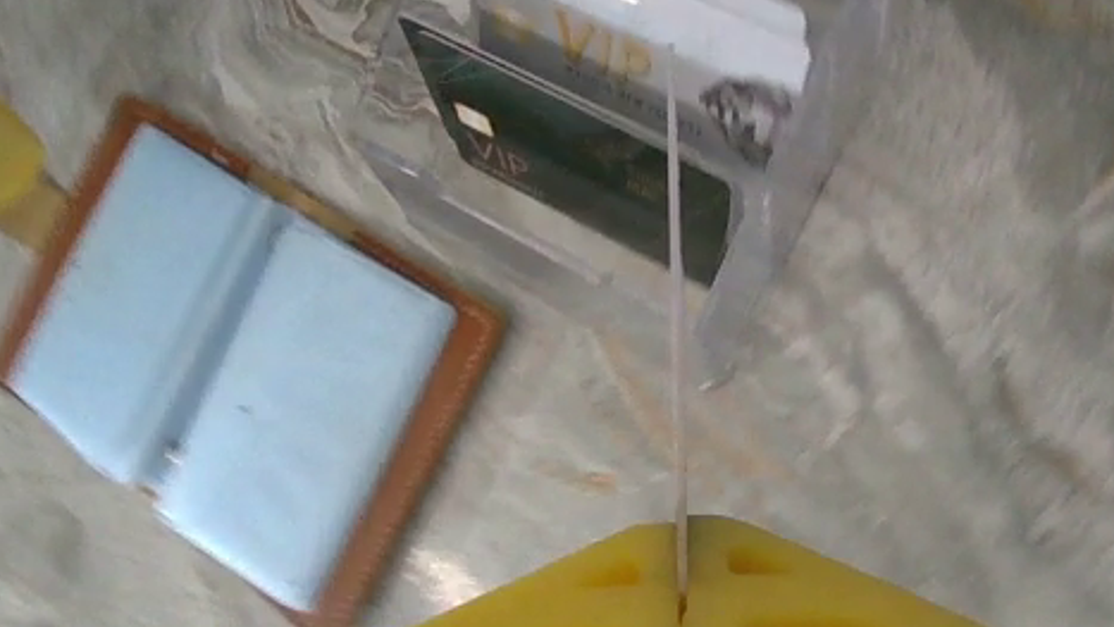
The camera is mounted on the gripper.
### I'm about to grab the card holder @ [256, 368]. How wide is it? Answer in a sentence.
For the card holder @ [256, 368], the width is 10.0 cm.

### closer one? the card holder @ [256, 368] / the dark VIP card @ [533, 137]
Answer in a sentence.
From the camera's viewpoint, the closer of the card holder @ [256, 368] and the dark VIP card @ [533, 137] is the dark VIP card.

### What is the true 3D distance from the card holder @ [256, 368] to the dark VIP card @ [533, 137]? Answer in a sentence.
The segment joining the card holder @ [256, 368] and the dark VIP card @ [533, 137] has a length of 11.0 cm.

